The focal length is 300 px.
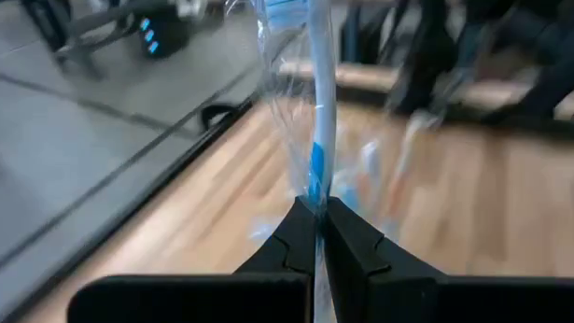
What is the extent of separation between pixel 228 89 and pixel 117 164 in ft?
3.830

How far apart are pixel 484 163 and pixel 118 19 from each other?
11.511 ft

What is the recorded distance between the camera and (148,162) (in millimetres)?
2089

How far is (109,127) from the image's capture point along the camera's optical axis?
7.971ft

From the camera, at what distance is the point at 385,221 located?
464 mm

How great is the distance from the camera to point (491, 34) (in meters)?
0.394

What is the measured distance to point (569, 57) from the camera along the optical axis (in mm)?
327

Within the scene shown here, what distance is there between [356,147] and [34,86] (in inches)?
145.41

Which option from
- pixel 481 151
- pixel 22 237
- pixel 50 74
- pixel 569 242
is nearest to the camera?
pixel 569 242

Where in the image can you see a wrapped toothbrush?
(321,104)

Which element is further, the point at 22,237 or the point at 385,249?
the point at 22,237

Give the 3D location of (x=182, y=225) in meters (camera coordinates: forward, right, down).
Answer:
(0.498, -0.172, 0.105)

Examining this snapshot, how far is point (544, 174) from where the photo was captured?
503 millimetres

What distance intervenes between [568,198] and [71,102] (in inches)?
134.09

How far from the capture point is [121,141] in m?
2.273

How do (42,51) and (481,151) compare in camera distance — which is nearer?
(481,151)

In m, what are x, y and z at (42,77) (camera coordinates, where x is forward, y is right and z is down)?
(3.159, -2.566, -0.877)

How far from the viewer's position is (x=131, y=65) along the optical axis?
3279 mm
